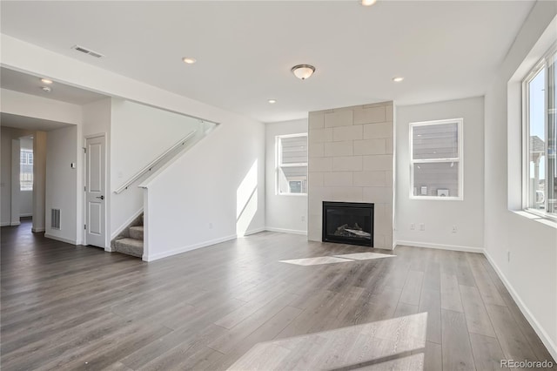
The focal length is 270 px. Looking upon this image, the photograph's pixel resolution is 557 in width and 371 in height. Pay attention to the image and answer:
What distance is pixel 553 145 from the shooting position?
2.21 metres

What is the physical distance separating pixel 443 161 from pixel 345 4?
390cm

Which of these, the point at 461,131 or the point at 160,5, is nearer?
the point at 160,5

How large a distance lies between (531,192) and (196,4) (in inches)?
144

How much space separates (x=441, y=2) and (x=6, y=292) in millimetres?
5151

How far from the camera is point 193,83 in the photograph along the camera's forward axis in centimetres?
404

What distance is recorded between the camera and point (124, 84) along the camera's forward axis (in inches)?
149

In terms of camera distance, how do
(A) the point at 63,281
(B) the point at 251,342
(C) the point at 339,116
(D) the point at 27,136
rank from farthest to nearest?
(D) the point at 27,136 → (C) the point at 339,116 → (A) the point at 63,281 → (B) the point at 251,342

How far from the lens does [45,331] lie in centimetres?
221

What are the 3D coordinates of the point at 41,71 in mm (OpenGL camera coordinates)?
(-2633, 1261, -3008)

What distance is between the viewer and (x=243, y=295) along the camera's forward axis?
2.93m

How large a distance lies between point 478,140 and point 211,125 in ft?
17.2

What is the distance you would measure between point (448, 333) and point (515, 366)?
442 mm

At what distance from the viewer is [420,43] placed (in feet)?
9.43

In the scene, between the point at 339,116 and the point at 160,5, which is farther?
the point at 339,116

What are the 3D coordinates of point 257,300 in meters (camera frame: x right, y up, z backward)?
(-0.22, -1.19, -2.80)

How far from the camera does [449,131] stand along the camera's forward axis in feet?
16.5

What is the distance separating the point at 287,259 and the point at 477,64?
12.1 feet

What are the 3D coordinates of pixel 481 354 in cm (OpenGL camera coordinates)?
(144, -120, -192)

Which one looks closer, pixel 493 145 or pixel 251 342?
pixel 251 342

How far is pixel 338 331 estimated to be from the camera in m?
2.21

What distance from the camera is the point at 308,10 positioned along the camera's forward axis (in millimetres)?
2328

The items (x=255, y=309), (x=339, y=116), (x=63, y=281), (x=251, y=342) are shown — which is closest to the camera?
(x=251, y=342)
